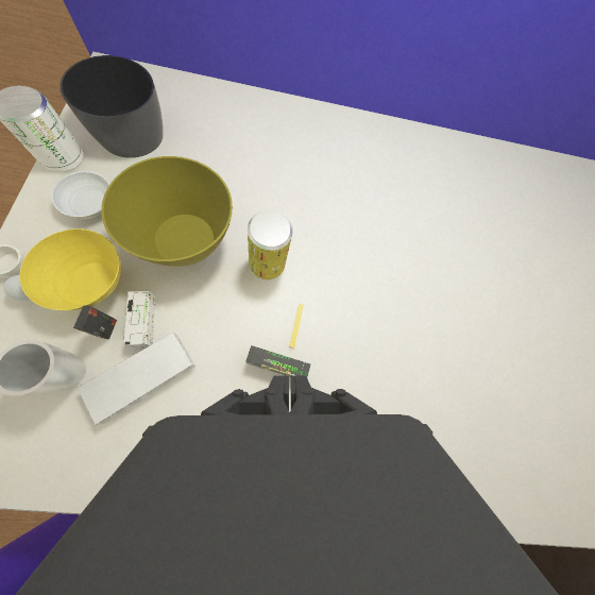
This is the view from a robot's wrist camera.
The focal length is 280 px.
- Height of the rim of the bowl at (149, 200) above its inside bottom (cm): 9.7
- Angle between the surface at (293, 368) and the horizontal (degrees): 1
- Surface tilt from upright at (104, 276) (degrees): 90
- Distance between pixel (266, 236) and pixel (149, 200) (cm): 23.5
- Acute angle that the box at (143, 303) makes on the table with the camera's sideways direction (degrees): 84
